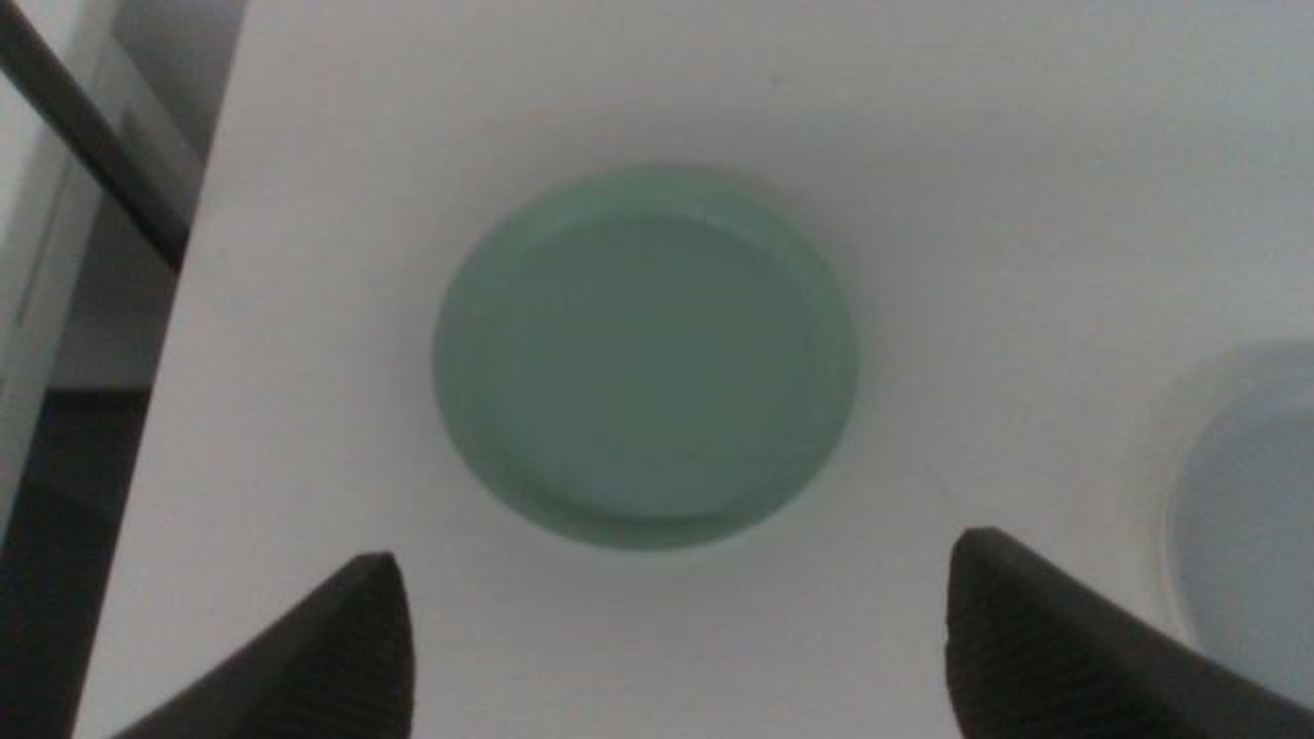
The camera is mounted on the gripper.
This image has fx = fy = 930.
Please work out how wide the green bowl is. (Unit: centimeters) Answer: 18.5 cm.
